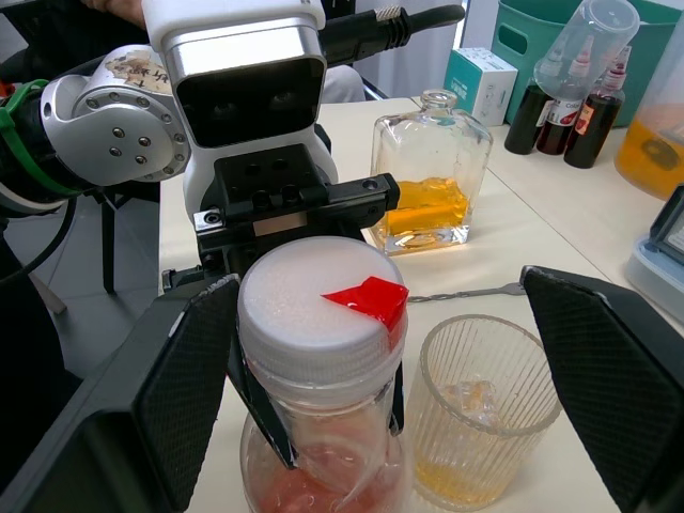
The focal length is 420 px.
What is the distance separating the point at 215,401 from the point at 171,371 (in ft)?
0.07

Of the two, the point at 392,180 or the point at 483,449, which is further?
the point at 483,449

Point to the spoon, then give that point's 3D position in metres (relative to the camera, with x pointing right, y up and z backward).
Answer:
(470, 293), at (0.116, -0.035, -0.373)

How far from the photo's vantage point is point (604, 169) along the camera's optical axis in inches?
21.70

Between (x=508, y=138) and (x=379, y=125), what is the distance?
0.925 feet

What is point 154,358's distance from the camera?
0.204ft

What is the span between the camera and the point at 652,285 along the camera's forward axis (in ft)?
1.18

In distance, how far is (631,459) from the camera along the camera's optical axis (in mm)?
67

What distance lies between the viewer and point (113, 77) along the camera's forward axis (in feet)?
0.65

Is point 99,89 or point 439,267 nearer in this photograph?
point 99,89

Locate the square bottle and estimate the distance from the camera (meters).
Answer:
(430, 177), 0.375 meters

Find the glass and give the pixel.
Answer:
[483,404]

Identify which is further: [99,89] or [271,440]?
[99,89]

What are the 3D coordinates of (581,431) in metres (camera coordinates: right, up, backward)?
(0.046, -0.034, -0.079)

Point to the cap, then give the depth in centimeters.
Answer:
[321, 305], 9.6 centimeters

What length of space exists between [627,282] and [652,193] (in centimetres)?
17.8

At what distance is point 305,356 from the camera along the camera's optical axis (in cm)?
8.7

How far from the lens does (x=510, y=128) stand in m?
0.56

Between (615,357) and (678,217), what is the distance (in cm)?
37.7

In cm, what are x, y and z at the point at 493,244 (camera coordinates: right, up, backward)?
(15.6, 1.0, -42.8)

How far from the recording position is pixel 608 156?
0.57 meters
